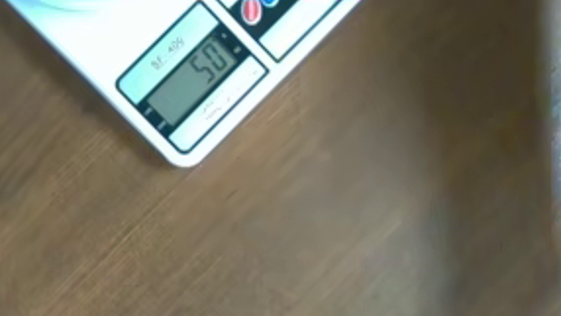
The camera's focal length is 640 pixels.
what is distance of the spot at pixel (46,222) to the camera
Use cm. Answer in JSON. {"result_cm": 34.2}
Find the distance between the spot at pixel (138,252) and the camera. Use cm. Answer in JSON. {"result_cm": 34.8}
depth of the spot at pixel (165,158)
Use cm. Answer in JSON. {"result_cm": 36.0}
Quick check: how far is the spot at pixel (138,252) from the spot at pixel (46,222) (cm)? Answer in JSON. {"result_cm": 5.5}
Where along the depth axis is the spot at pixel (46,75), counting from the camera (cm)? Answer in JSON. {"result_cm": 35.8}
What's the depth of the spot at pixel (20,22) in this frame (cm)? Answer in JSON. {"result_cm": 36.1}
What's the camera's distance to the spot at pixel (32,34) (cm)? Answer in JSON. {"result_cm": 36.1}
